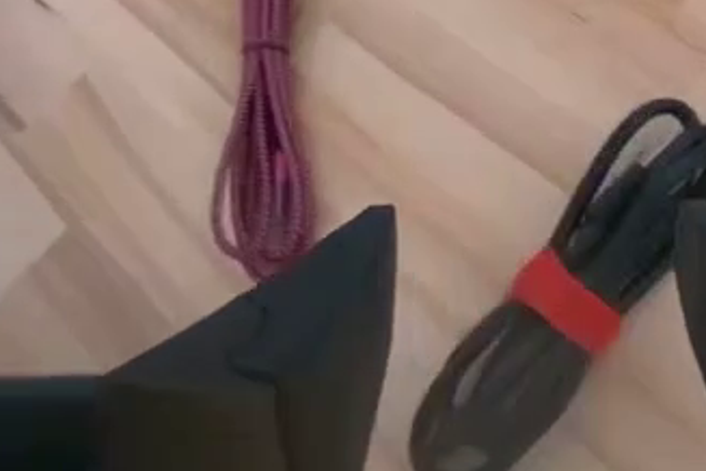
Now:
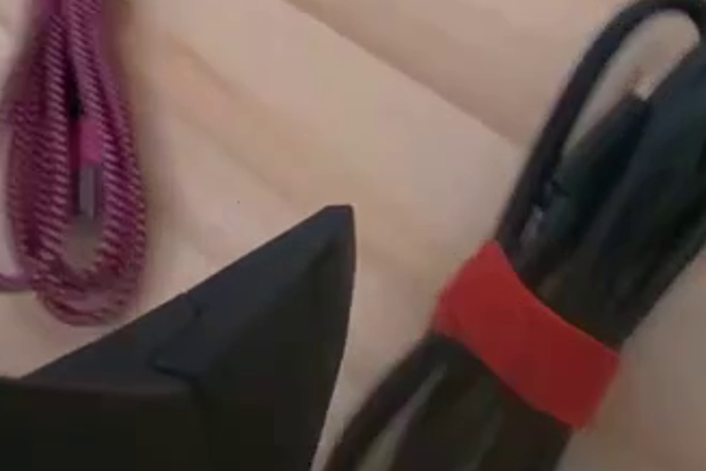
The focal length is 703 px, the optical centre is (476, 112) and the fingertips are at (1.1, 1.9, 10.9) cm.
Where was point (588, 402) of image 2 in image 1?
[602, 347]
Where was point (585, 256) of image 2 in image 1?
[604, 260]
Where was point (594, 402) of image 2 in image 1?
[608, 345]
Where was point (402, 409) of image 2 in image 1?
[483, 351]
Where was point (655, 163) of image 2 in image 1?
[649, 207]
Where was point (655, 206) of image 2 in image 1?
[647, 232]
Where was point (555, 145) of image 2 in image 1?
[588, 193]
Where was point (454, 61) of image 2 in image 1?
[524, 134]
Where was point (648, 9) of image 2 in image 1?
[653, 113]
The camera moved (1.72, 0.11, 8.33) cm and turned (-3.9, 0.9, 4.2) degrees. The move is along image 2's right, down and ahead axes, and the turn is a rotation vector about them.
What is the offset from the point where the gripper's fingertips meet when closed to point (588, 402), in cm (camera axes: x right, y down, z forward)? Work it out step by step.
In image 1: (602, 347)
Lens distortion: small
With the camera's turn undone = (602, 347) rotated by (3.9, -0.9, -4.2) degrees = (603, 285)
Shift in y = 285 - 402 = -117 px
Pixels from centre = 285 - 112 = 173 px
Depth = (focal length × move down - pixels from centre × move ahead) / shift = (703 × 0.11 - 173 × 8.33) / (-117) = (77.33 - 1441.09) / (-117) = -1363.76 / (-117) = 11.7 cm
Right of the camera = (x - centre x) × depth / focal length = (588 - 476) × 11.7 / 703 = 1.9 cm
Down from the camera = (y - centre y) × depth / focal length = (402 - 112) × 11.7 / 703 = 4.8 cm
From the fingertips = (right, down, depth) - fingertips = (1.9, 4.8, 11.7) - (1.1, 1.9, 10.9) = (0.8, 2.9, 0.8) cm
Between the fingers? no
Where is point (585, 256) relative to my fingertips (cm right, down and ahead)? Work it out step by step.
In image 1: (604, 260)
Lens distortion: small
With the camera's turn undone = (604, 260) rotated by (3.9, -0.9, -4.2) degrees = (600, 201)
Shift in y = 201 - 256 = -55 px
Pixels from centre = 201 - 112 = 89 px
Depth = (focal length × move down - pixels from centre × move ahead) / shift = (703 × 0.11 - 89 × 8.33) / (-55) = (77.33 - 741.37) / (-55) = -664.04 / (-55) = 12.1 cm
Right of the camera = (x - centre x) × depth / focal length = (585 - 476) × 12.1 / 703 = 1.9 cm
Down from the camera = (y - centre y) × depth / focal length = (256 - 112) × 12.1 / 703 = 2.5 cm
From the fingertips = (right, down, depth) - fingertips = (1.9, 2.5, 12.1) - (1.1, 1.9, 10.9) = (0.8, 0.6, 1.2) cm
Between the fingers? maybe
